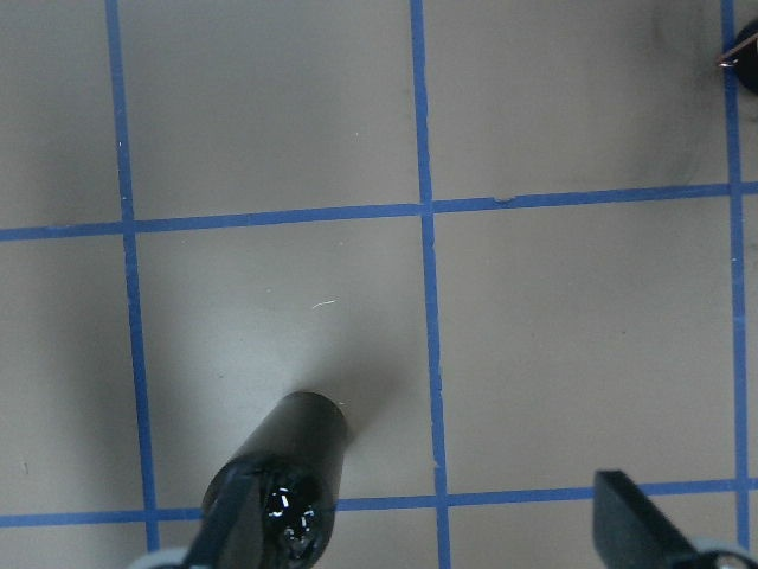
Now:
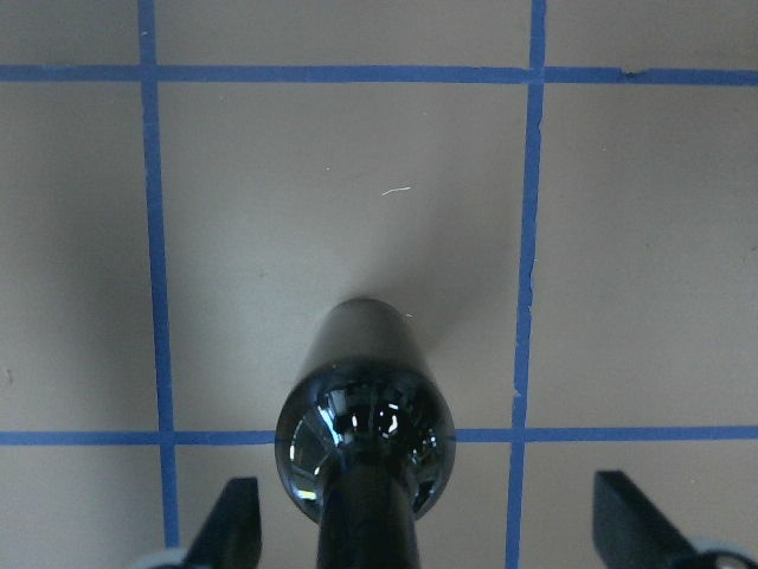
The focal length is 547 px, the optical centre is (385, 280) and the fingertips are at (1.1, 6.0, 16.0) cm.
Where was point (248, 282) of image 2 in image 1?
[210, 383]
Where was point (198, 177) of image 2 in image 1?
[169, 303]
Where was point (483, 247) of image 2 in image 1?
[397, 344]
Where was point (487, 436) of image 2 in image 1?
[414, 503]
